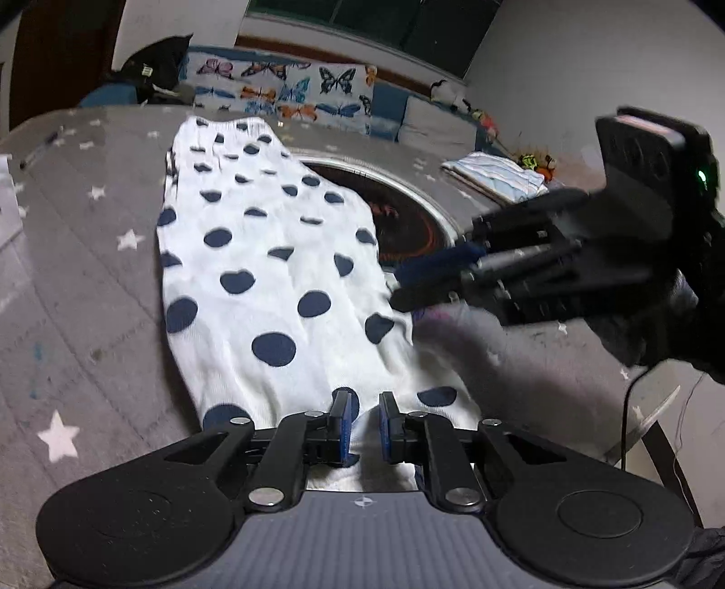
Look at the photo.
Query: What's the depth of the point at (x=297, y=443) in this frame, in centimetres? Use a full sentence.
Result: The camera sees the point at (x=297, y=443) at a depth of 8.4 cm.
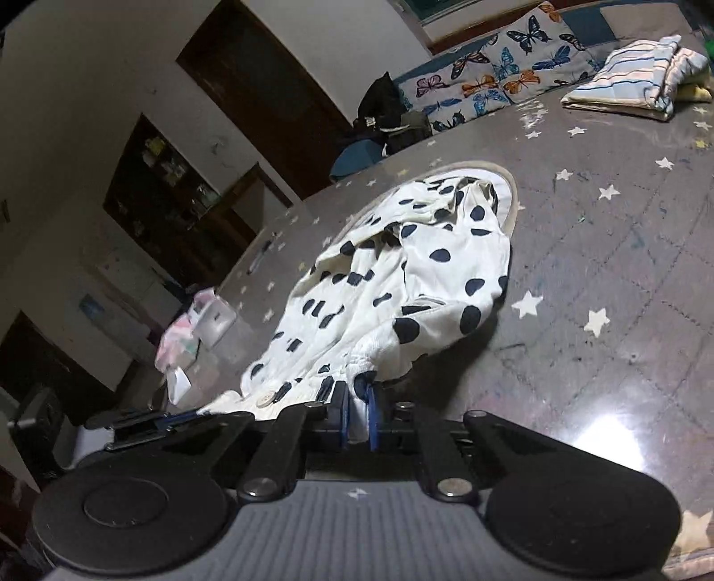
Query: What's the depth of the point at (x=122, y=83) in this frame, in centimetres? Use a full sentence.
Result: The camera sees the point at (x=122, y=83) at a depth of 218.3 cm.
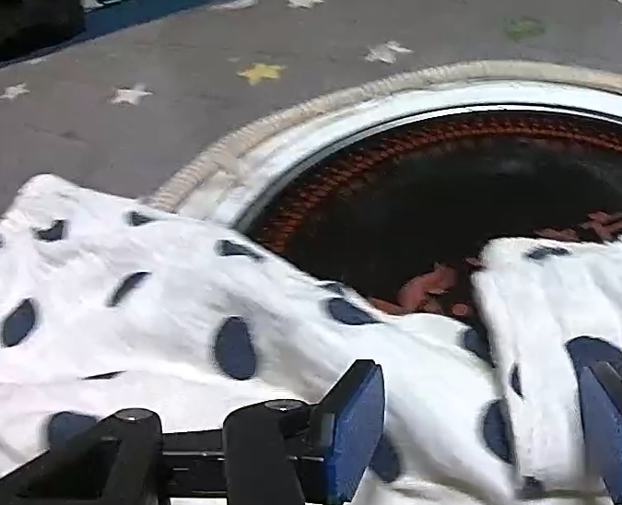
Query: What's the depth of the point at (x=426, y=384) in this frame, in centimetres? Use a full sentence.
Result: The camera sees the point at (x=426, y=384) at a depth of 18.4 cm.
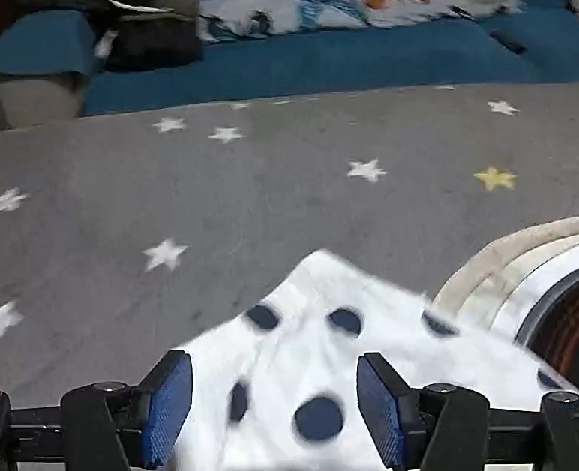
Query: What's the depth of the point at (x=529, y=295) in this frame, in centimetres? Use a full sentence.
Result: The camera sees the point at (x=529, y=295) at a depth of 26.3 cm.
